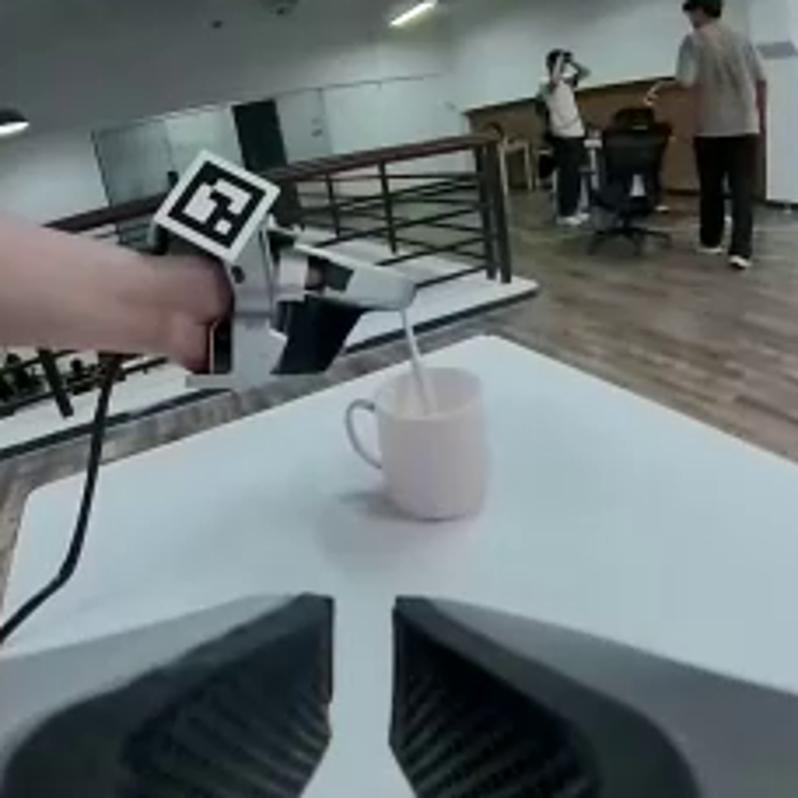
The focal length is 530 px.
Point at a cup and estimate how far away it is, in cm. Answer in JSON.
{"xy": [428, 453], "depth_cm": 36.2}
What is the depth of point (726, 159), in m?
3.057
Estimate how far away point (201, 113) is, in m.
5.820
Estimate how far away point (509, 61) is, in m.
6.072
